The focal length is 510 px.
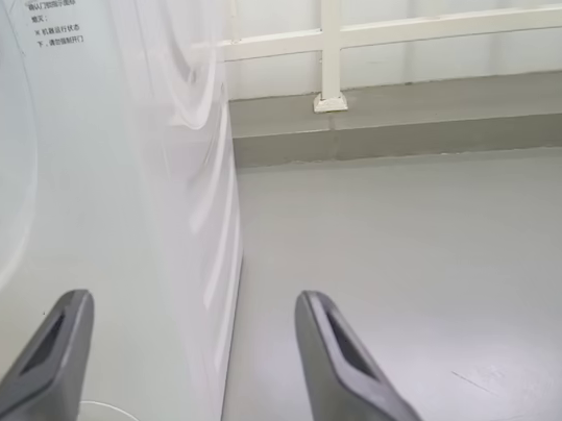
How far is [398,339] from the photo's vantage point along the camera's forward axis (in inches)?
29.58

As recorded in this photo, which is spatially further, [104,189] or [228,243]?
[228,243]

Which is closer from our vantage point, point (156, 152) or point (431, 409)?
point (156, 152)

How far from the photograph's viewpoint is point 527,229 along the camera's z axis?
97.6 cm

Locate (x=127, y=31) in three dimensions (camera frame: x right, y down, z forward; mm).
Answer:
(-97, -114, 326)

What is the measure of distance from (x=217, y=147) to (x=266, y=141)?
58.3 cm

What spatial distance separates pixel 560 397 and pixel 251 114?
38.09 inches

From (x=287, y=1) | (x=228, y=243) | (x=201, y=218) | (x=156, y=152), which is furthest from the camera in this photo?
(x=287, y=1)

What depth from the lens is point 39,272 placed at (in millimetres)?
391

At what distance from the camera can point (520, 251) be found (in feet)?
3.006

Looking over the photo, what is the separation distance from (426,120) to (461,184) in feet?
0.645

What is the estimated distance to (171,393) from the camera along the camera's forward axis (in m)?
0.465

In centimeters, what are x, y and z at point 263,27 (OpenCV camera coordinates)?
(-5.0, -44.4, 132.0)

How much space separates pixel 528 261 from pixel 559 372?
0.243 m

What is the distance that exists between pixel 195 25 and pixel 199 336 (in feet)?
1.087

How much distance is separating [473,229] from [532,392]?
14.80 inches

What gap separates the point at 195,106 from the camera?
54.8 cm

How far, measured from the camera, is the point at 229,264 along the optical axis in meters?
0.751

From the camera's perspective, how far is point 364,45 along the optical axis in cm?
130.7

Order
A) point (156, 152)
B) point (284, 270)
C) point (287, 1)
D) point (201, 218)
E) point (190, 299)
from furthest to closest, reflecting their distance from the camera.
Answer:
1. point (287, 1)
2. point (284, 270)
3. point (201, 218)
4. point (190, 299)
5. point (156, 152)

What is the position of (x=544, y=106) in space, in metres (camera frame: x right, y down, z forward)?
(0.559, -0.218, 1.258)

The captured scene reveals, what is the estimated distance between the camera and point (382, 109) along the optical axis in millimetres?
1339

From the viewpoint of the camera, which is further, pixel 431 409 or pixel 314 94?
pixel 314 94
